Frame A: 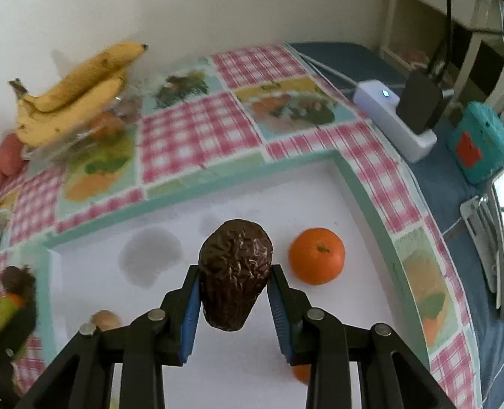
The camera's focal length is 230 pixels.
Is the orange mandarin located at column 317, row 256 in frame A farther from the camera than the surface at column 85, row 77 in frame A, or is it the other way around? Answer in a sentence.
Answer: From the camera's viewpoint, the farther of the orange mandarin located at column 317, row 256 in frame A and the surface at column 85, row 77 in frame A is the surface at column 85, row 77 in frame A.
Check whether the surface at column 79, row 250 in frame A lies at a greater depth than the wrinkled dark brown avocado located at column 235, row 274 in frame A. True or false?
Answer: true
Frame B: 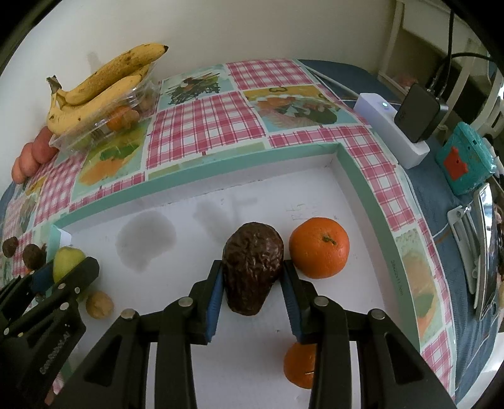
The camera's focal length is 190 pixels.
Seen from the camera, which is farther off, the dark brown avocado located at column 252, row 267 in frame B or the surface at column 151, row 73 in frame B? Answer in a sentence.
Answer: Seen from the camera, of the dark brown avocado located at column 252, row 267 in frame B and the surface at column 151, row 73 in frame B the further one is the surface at column 151, row 73 in frame B.
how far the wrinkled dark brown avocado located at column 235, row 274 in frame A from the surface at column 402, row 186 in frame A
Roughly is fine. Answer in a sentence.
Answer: distance from the wrinkled dark brown avocado located at column 235, row 274 in frame A to the surface at column 402, row 186 in frame A is roughly 8 inches
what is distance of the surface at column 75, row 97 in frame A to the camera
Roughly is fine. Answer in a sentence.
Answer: In camera coordinates, the surface at column 75, row 97 in frame A has a depth of 8 inches.
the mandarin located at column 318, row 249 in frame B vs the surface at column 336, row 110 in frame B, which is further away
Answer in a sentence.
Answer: Between the mandarin located at column 318, row 249 in frame B and the surface at column 336, row 110 in frame B, the more distant from the lens is the surface at column 336, row 110 in frame B.
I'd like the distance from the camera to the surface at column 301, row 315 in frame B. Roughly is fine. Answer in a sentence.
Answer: In camera coordinates, the surface at column 301, row 315 in frame B has a depth of 3 inches.
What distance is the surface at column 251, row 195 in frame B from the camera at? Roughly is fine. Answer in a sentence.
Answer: Judging by eye, the surface at column 251, row 195 in frame B is 6 inches from the camera.
